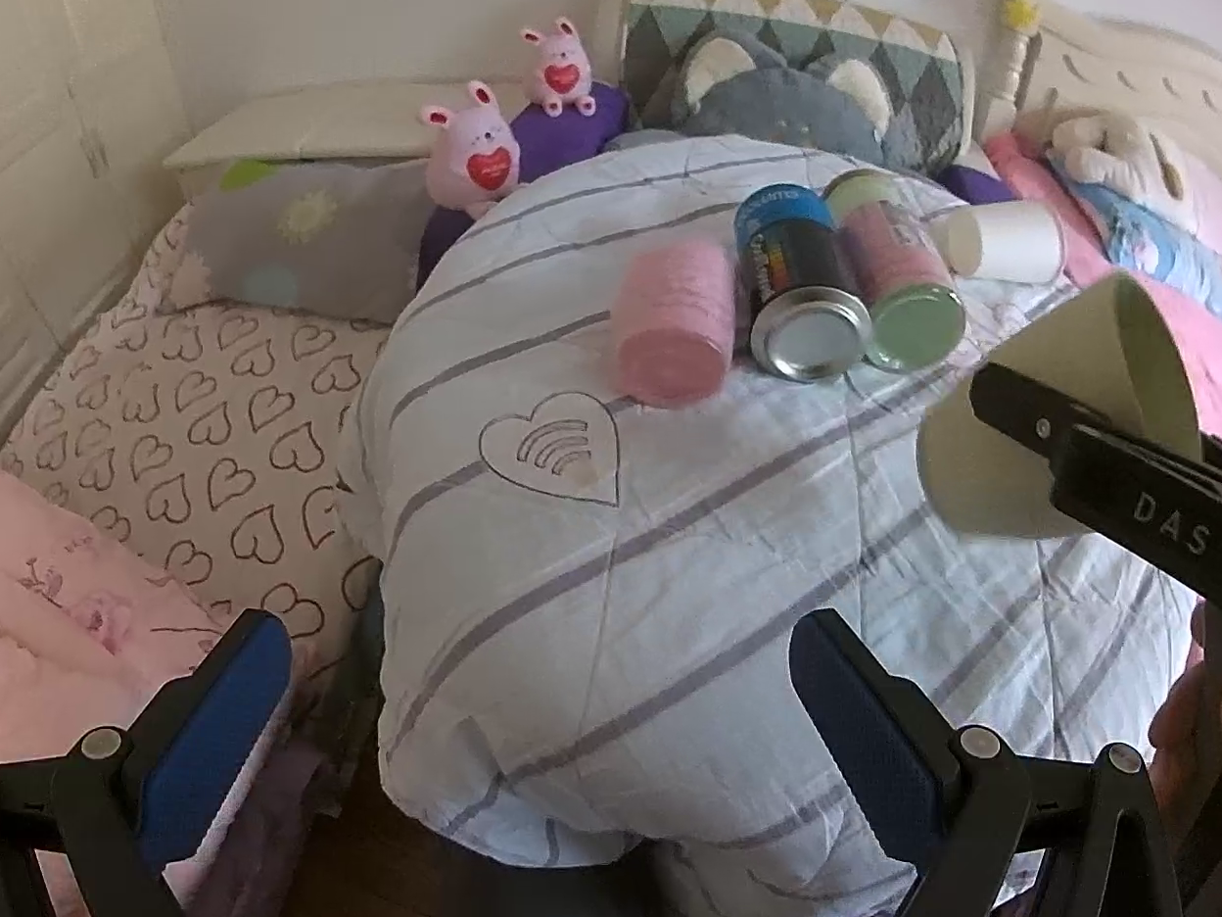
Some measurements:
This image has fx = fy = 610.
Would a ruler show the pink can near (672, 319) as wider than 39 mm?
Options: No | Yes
Yes
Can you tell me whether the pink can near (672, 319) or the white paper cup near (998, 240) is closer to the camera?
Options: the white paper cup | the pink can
the pink can
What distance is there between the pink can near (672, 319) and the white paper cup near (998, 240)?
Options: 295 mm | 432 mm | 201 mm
295 mm
